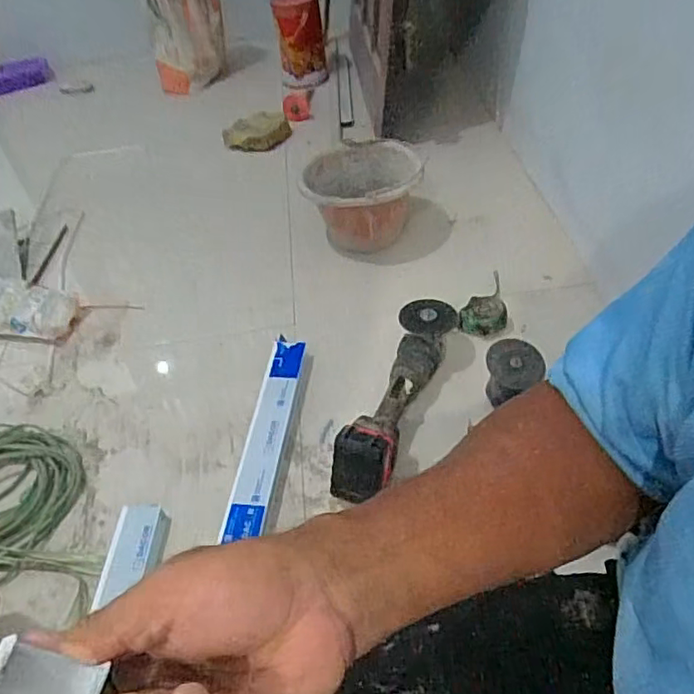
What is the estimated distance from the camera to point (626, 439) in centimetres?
34.7

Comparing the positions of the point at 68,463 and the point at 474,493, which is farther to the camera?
the point at 68,463

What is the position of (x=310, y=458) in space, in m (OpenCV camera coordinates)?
(-0.058, 0.180, 0.957)

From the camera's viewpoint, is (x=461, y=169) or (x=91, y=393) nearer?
(x=91, y=393)

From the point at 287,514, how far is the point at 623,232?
76.7 cm

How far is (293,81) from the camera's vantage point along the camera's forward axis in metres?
1.852

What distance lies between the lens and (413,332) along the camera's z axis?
3.417 ft

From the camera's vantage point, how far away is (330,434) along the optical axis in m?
0.979

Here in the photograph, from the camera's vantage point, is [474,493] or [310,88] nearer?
[474,493]

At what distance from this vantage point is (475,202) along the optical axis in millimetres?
1326

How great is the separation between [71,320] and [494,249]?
89.3 cm

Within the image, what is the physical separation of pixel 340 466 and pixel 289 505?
10.4cm

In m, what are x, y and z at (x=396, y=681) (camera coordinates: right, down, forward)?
(0.031, 0.212, 0.375)

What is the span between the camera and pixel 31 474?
3.192 feet

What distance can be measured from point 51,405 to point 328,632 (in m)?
0.959

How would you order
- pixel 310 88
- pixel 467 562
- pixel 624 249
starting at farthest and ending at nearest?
pixel 310 88 > pixel 624 249 > pixel 467 562

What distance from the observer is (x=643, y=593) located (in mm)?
328

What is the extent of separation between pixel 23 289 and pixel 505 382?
40.19 inches

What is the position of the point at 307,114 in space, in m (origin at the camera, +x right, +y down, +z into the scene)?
(-0.116, -0.681, 1.739)

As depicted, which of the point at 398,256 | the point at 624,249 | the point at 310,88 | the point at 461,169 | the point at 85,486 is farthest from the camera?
the point at 310,88

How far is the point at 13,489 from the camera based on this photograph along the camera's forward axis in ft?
3.168

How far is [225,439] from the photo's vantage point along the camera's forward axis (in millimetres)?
1003

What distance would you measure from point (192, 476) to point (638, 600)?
2.414ft
